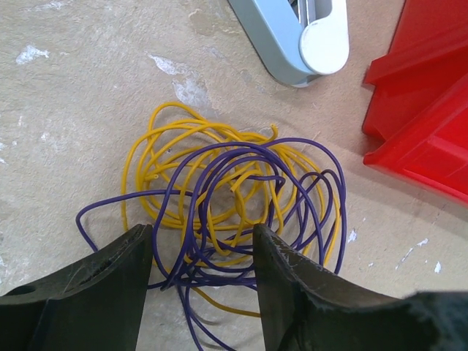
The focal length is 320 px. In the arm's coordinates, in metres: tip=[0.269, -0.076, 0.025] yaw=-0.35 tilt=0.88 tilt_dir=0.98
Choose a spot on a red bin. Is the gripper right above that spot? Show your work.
Red bin: pixel (444, 115)
Where the gripper would land: (200, 230)
Gap right in the image ≈ 0.091 m
Gap up in the image ≈ 0.051 m
Image right, in the arm's axes = (cos(yaw), sin(yaw)) = (cos(-0.35), sin(-0.35)) = (0.939, -0.343)
Image up, in the arm's axes = (-sin(yaw), cos(yaw)) = (0.343, 0.939)
Move = gap right * image right + gap up * image up = 0.091 * (0.939, -0.343) + 0.051 * (0.343, 0.939) = (0.103, 0.017) m
Target = tip + move = (0.269, -0.076) + (0.103, 0.017) = (0.372, -0.059) m
Distance to move = sqrt(0.103^2 + 0.017^2) = 0.104 m
Lined up (within 0.02 m)? 0.104 >= 0.02, so no
